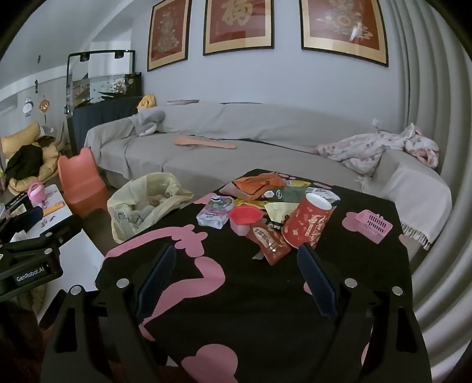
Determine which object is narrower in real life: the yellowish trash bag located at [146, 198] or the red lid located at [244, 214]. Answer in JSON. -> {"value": "red lid"}
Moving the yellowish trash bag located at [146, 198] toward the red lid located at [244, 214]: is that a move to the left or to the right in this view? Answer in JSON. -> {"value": "right"}
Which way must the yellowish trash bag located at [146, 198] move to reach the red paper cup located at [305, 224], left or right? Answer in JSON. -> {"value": "right"}
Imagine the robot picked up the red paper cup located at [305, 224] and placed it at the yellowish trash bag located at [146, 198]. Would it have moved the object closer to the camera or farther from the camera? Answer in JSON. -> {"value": "farther"}
